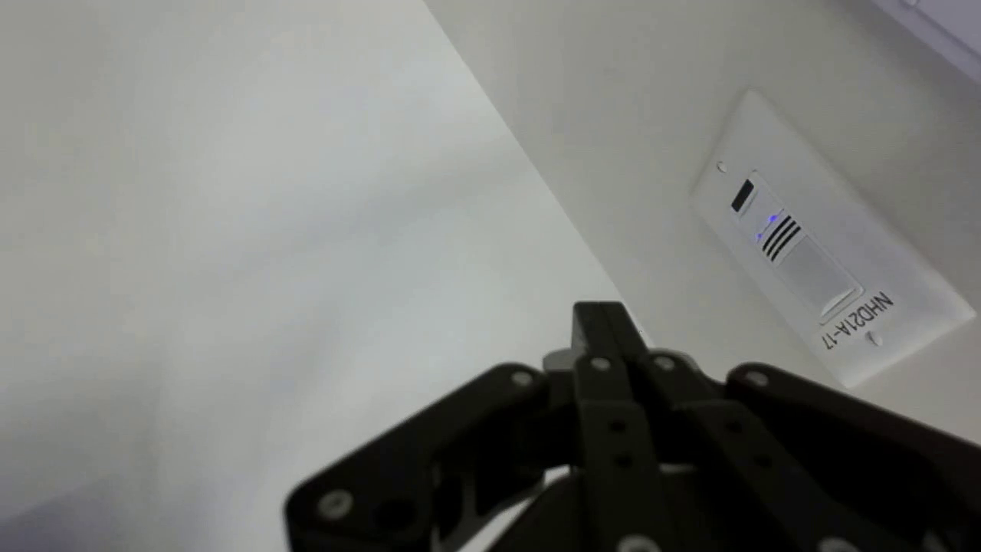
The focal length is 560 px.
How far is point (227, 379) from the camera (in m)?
0.375
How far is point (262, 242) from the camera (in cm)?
42.2
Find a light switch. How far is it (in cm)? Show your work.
Position in the image: (818, 244)
Edge pixels: (714, 150), (913, 352)
Span in the image = √((913 - 714)² + (352 - 150)²) = 284 px
True span ≈ 11.5 cm
Distance = focal length · true span / span in the image = 560 · 11.5 / 284 = 22.7 cm
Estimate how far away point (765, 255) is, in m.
0.254
